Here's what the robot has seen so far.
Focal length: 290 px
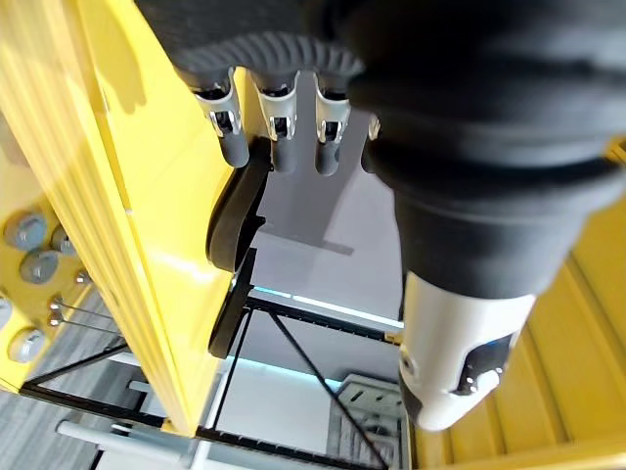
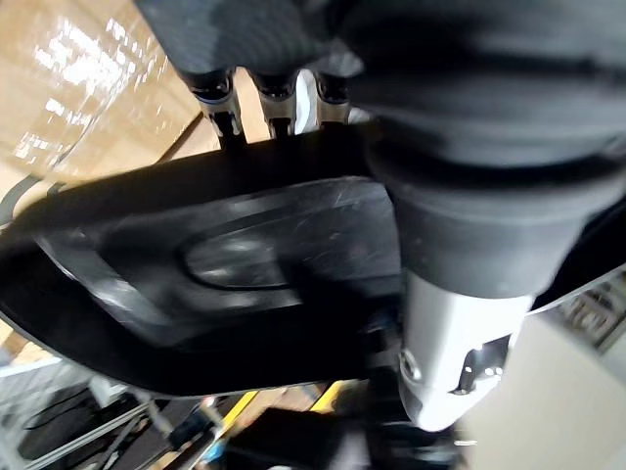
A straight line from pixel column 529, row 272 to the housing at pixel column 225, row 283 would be 5 inches long.
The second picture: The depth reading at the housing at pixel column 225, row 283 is 6 inches.
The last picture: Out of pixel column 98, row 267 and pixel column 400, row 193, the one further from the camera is pixel column 98, row 267.
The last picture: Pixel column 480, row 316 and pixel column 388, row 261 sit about 3 inches from each other.
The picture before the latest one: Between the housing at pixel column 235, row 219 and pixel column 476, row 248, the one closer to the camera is pixel column 476, row 248.
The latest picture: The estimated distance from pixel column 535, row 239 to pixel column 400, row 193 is 1 inch.
